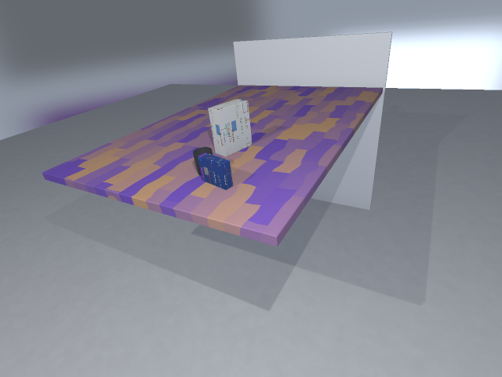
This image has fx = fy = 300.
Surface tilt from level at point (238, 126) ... 90°
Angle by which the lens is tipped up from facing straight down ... 60°
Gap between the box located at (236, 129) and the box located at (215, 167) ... 5.5 inches
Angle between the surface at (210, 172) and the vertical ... 0°
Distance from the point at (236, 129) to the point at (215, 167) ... 9.8 inches
